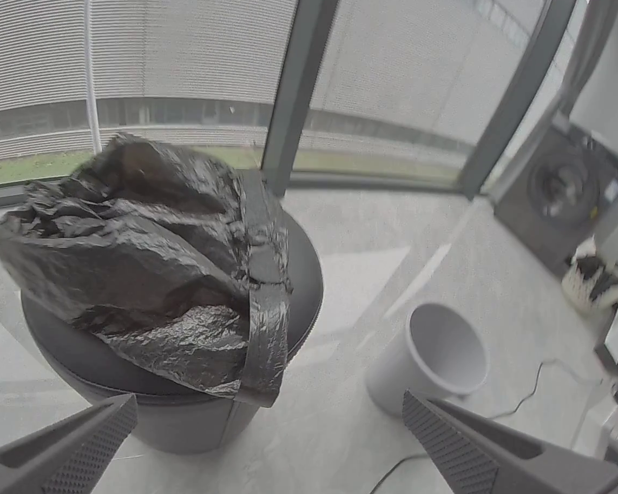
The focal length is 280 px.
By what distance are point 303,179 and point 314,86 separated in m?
0.407

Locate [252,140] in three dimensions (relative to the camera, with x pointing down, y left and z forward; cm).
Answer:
(-42.7, 21.5, 107.1)

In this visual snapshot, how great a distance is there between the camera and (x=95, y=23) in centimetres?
53.4

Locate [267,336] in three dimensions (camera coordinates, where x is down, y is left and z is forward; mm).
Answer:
(60, 27, 181)

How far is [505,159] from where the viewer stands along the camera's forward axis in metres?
1.787

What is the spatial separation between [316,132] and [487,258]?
109.3 centimetres

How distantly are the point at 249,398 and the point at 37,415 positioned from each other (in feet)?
1.972

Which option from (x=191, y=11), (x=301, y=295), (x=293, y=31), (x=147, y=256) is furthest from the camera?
(x=293, y=31)

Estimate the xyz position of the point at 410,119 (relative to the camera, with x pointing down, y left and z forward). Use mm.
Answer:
(-634, -518, 1324)

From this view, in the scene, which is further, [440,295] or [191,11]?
[440,295]

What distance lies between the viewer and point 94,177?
9.31 inches

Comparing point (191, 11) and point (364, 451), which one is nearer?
point (364, 451)

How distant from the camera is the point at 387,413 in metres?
0.644

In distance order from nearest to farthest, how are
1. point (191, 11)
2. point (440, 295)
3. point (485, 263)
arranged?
point (191, 11), point (440, 295), point (485, 263)

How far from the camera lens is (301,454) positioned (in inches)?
20.30

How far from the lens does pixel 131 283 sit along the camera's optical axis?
0.161m

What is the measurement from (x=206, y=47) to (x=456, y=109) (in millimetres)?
1318

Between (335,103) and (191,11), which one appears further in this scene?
(335,103)

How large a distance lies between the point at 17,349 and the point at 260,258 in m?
0.696

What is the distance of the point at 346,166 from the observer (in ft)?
4.477

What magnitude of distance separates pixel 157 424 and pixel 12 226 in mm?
223

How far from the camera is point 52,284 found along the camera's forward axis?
146mm

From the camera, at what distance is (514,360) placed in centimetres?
92.2
